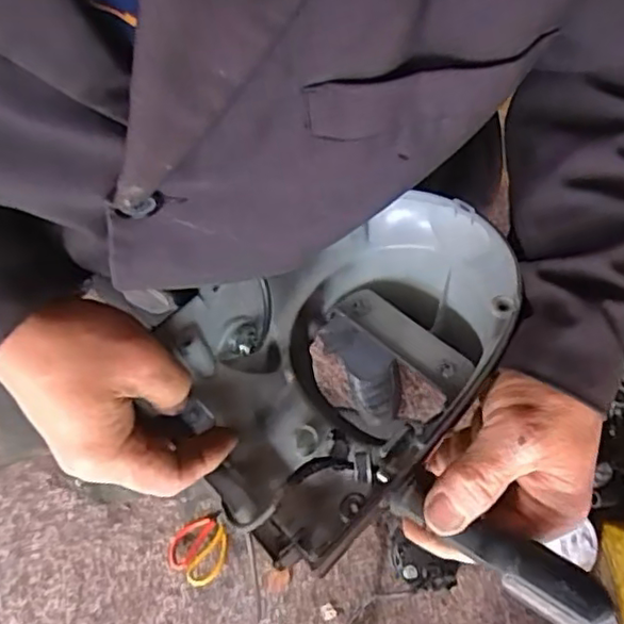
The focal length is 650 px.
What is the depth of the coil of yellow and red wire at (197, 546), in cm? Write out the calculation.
Endpoints: (199, 517), (199, 587)
Actual span: about 12.9 cm
Span in the image = 587 - 517 = 70 px
Depth = focal length * actual span / span in the image = 650 * 12.9 / 70 = 119.8 cm
